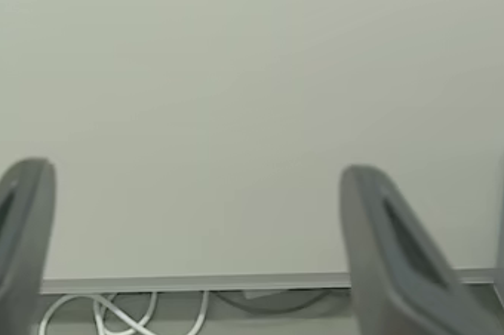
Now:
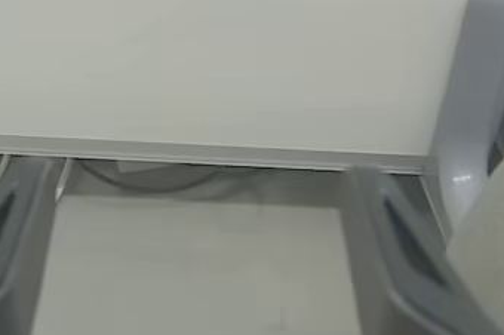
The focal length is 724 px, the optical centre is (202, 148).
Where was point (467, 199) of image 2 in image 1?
out of view
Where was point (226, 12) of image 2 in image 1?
[324, 172]
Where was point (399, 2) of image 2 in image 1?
[455, 153]
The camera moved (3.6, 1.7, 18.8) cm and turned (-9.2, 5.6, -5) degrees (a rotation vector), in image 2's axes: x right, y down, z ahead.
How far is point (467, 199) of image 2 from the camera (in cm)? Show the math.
Match in image 1: out of view, so can't triangulate
Estimated depth ≈ 58.1 cm
